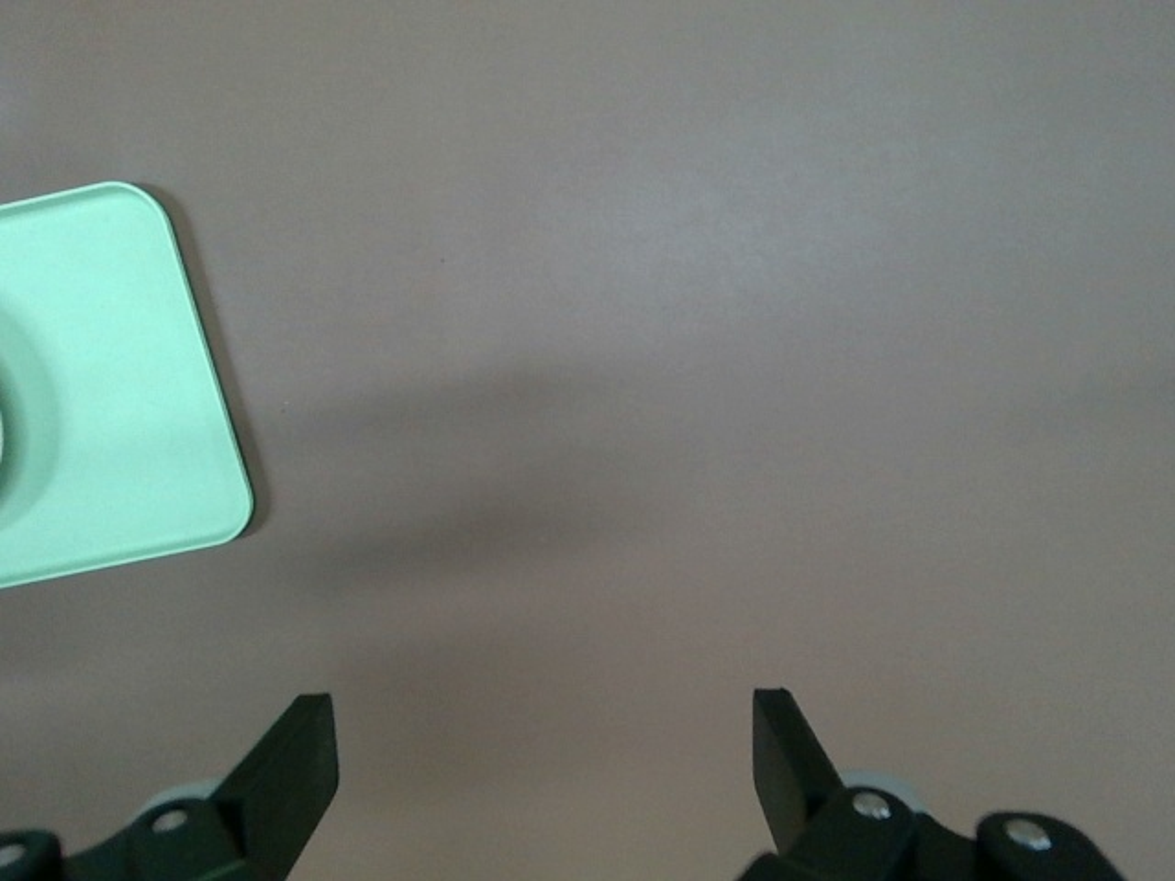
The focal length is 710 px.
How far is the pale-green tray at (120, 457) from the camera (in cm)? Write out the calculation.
True size ≈ 27.0 cm
Edges: (56, 194), (129, 559)
Apparent size = √((129 - 56)² + (559 - 194)²) = 372 px
Distance from the camera = focal length · true size / apparent size = 710 · 27.0 / 372 = 51.5 cm
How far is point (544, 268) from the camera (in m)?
0.499
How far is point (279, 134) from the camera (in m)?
0.485
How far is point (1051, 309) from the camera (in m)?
0.497
